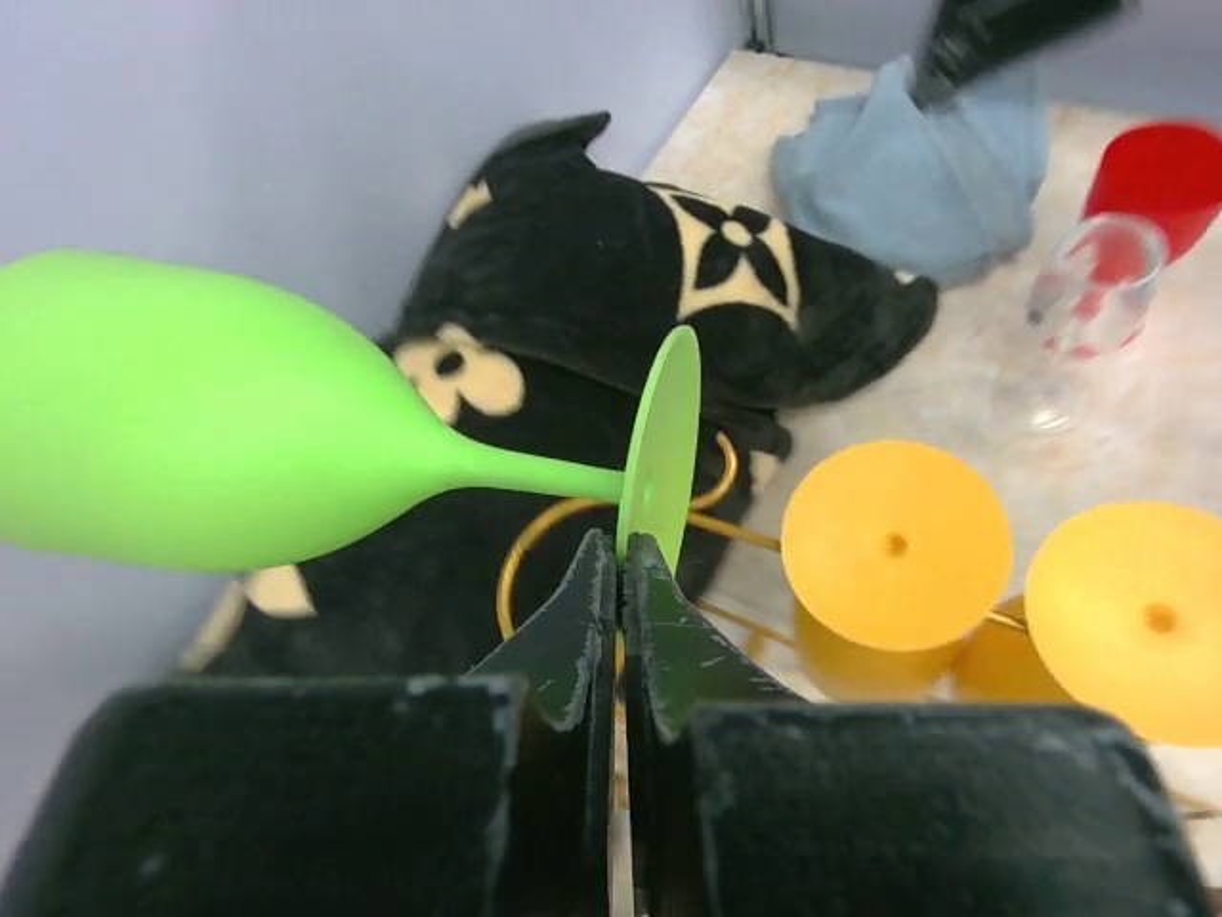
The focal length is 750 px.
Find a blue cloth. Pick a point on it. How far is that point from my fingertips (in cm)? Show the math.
Where the fingertips would meet: pixel (625, 556), depth: about 14.9 cm
Blue cloth: pixel (927, 191), depth: about 69.0 cm
Forward = object depth - fingertip depth = 69.0 - 14.9 = 54.1 cm
Right of the fingertips: about 28.4 cm
Down from the fingertips: about -26.8 cm
Straight-line distance = sqrt(forward^2 + right^2 + down^2) = sqrt(54.1^2 + 28.4^2 + (-26.8)^2) = 66.7 cm
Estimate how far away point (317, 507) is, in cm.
14.6
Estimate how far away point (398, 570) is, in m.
0.46
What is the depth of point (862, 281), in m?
0.59
